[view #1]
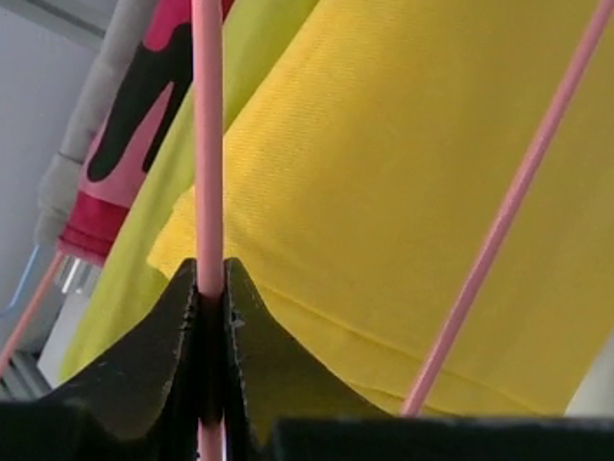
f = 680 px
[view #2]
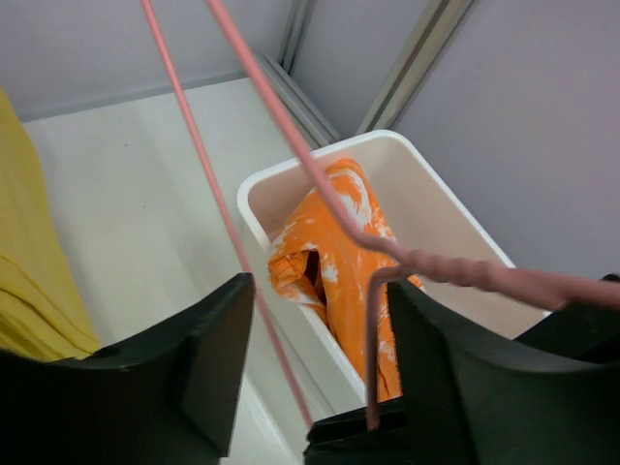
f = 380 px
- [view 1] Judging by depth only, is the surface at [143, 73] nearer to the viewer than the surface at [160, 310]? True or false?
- False.
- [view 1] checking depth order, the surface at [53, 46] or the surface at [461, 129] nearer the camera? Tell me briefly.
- The surface at [461, 129].
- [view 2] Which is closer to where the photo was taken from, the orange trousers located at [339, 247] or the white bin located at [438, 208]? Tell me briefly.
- The orange trousers are closest.
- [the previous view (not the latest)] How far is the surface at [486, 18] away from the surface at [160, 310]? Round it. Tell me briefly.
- Approximately 0.17 m.
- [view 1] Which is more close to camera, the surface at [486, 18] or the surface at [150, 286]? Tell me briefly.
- The surface at [486, 18], by the look of it.
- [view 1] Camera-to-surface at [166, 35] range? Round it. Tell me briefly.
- 0.31 m or so.
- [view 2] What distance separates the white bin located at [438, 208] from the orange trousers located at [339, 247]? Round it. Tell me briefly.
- Around 0.24 m, point to point.
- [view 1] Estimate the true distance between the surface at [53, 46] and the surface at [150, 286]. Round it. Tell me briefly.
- I get 0.61 m.
